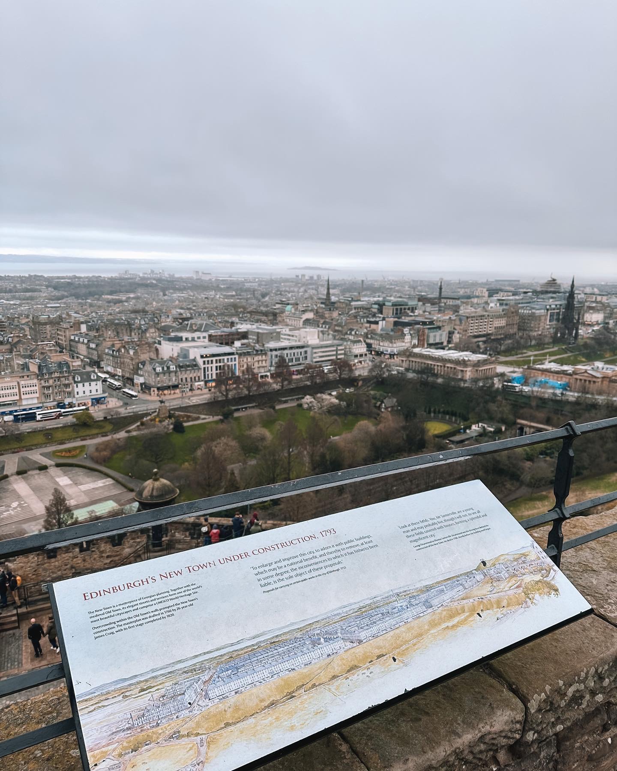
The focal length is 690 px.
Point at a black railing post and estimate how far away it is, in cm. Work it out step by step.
Position in the image: (562, 491)
Endpoints: (558, 566), (571, 420)
Size in the image = √((571 - 558)² + (566 - 420)²) = 147 px
Physical size ≈ 38.0 cm
Distance = focal length · physical size / size in the image = 690 · 38.0 / 147 = 178.4 cm
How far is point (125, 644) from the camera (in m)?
1.25
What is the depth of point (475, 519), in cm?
162.3
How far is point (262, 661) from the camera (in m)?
1.29
